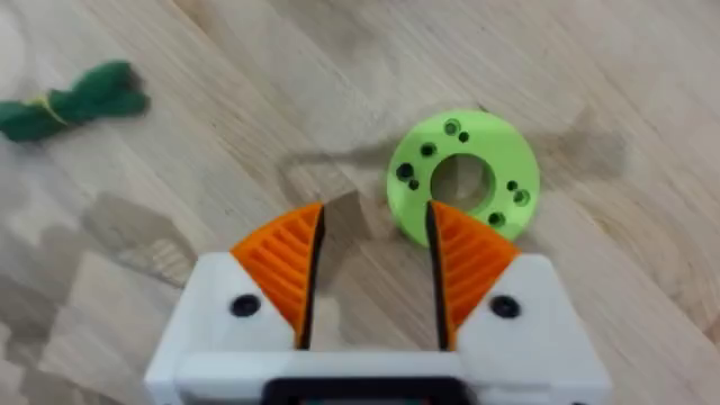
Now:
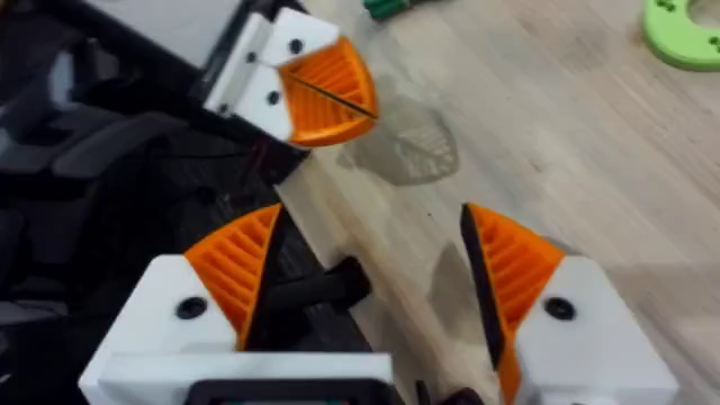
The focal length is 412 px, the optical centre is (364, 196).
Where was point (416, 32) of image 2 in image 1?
[102, 161]
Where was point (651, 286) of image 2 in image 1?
out of view
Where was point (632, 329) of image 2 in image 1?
on the gripper
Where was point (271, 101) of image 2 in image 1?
out of view
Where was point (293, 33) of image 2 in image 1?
out of view
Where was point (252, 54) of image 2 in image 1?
out of view
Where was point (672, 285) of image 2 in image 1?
out of view
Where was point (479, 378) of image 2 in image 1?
out of view
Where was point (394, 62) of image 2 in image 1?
[74, 205]
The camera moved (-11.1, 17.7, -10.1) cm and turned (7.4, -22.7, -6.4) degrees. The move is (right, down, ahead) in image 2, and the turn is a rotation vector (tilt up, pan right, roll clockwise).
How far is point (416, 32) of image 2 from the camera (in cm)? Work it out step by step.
In image 1: (102, 161)
Lens distortion: small
Corrected for the turn = (102, 161) rotated by (-7.4, 22.7, 6.4) degrees = (296, 200)
Disparity in y = 200 - 32 = 168 px
Pixels from centre = 200 - 196 = 4 px
Depth = (focal length × move down - pixels from centre × move ahead) / disparity = (412 × 17.7 - 4 × (-10.1)) / 168 = (7292.4 - (-40.4)) / 168 = 7332.8 / 168 = 43.6 cm
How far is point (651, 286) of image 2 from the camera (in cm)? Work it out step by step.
In image 1: out of view, so can't triangulate
Depth by eye ≈ 32.1 cm
